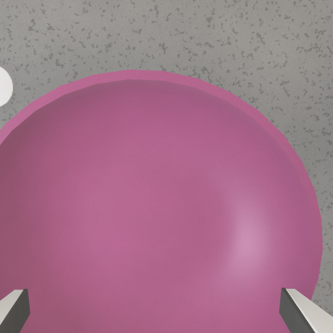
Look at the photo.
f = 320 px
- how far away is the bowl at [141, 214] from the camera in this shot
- 14.4 cm
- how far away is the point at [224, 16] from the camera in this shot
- 13.3 cm
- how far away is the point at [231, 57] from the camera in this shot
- 13.6 cm
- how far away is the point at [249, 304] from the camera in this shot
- 13.9 cm
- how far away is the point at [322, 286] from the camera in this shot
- 15.9 cm
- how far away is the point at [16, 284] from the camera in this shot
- 13.1 cm
